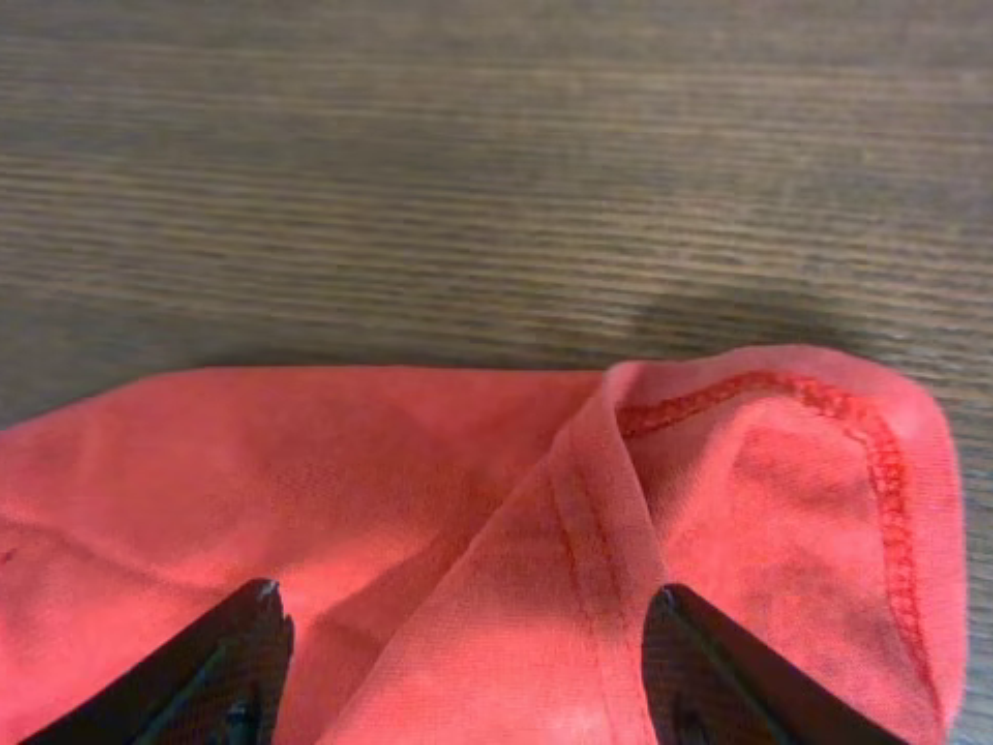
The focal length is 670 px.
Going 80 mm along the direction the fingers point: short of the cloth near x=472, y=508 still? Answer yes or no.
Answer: No.
